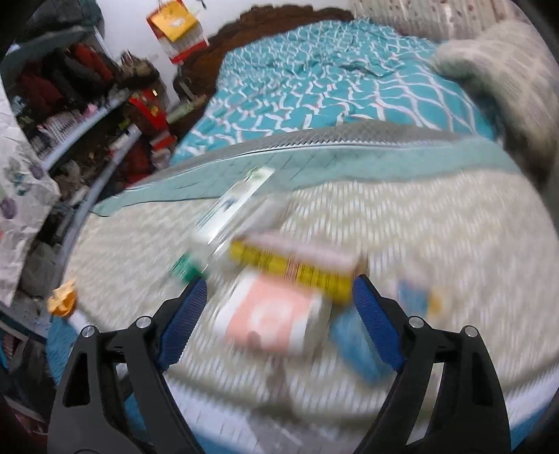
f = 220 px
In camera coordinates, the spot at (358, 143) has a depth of 0.320 m.
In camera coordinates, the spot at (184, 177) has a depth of 0.434 m.
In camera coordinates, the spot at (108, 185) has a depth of 1.101 m.
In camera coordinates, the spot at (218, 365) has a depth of 0.179 m.
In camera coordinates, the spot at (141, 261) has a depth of 0.318 m.
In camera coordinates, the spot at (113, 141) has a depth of 1.216 m.
